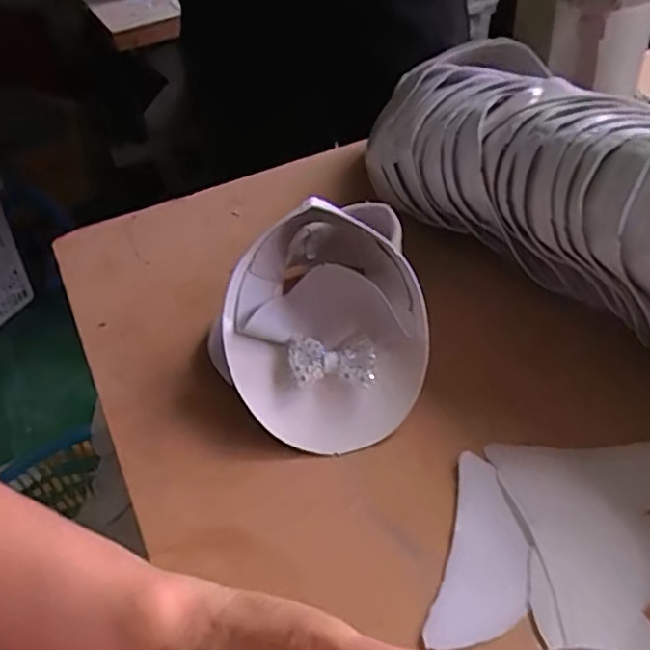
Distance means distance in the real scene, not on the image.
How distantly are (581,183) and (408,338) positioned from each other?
143mm

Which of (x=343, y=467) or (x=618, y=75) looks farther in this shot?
(x=618, y=75)

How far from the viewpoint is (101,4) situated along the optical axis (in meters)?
1.493

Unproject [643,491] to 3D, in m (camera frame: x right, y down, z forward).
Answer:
(0.176, 0.092, 0.349)

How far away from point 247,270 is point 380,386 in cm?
11.7

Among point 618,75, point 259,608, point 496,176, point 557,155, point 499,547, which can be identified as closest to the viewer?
point 259,608

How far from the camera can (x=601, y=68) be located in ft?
1.804

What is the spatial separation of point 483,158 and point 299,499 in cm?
27.4

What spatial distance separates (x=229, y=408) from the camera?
1.362 feet

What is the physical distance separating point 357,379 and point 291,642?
0.702 feet

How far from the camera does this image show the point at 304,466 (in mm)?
383

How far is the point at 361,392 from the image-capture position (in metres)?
0.398

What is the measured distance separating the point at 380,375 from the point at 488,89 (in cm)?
24.4

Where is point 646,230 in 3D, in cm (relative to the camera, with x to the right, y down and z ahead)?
(18.1, -5.3, 35.6)

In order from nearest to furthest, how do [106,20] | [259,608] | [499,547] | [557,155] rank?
[259,608] < [499,547] < [557,155] < [106,20]

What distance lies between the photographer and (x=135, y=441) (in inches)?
16.08

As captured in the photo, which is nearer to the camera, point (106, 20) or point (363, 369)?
point (363, 369)

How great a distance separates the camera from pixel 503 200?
0.451 m

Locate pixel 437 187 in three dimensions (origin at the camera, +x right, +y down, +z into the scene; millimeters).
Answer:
(88, -108, 498)

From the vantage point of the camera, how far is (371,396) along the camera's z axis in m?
0.397

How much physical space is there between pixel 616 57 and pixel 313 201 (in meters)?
0.328

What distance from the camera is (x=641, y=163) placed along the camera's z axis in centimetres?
36.9

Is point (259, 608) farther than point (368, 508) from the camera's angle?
No
